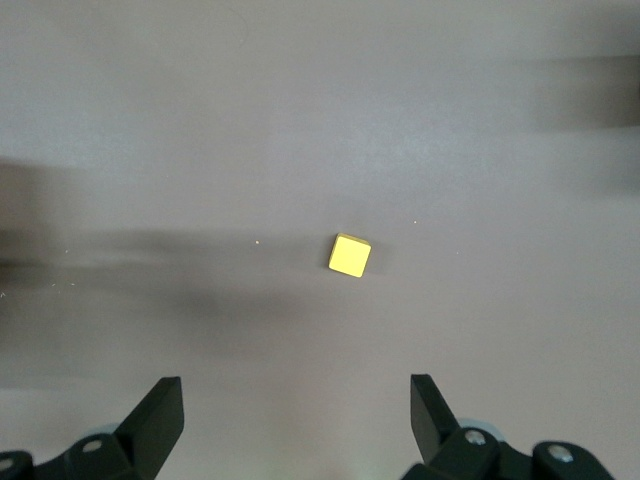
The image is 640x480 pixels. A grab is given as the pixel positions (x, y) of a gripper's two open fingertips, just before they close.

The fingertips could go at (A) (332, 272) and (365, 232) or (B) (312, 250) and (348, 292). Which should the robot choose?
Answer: A

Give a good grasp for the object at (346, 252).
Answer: [[326, 245], [371, 259]]

